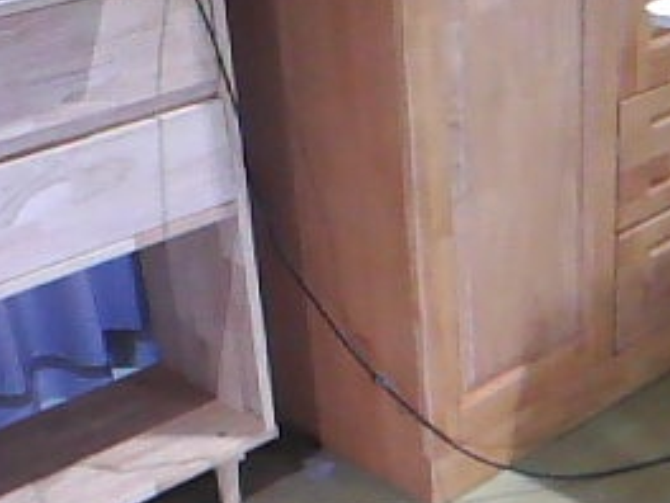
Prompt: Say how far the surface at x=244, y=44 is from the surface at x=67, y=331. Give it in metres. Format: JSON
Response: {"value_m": 0.53}

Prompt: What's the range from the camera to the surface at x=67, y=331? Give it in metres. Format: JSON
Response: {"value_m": 1.89}

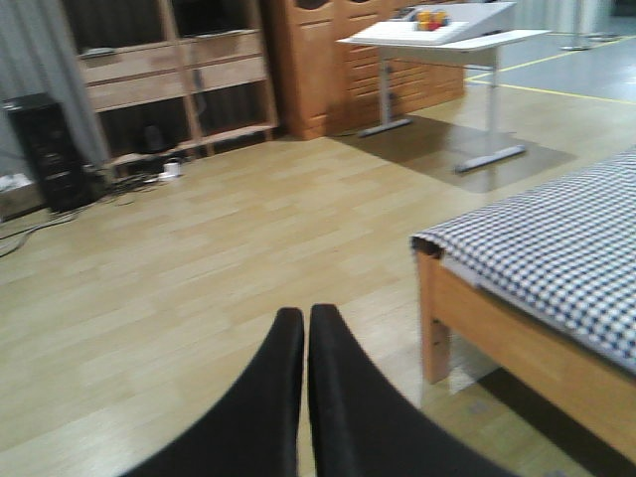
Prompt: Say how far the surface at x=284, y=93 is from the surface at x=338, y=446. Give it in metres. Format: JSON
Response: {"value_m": 3.62}

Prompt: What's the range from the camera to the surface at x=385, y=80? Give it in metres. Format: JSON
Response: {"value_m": 3.40}

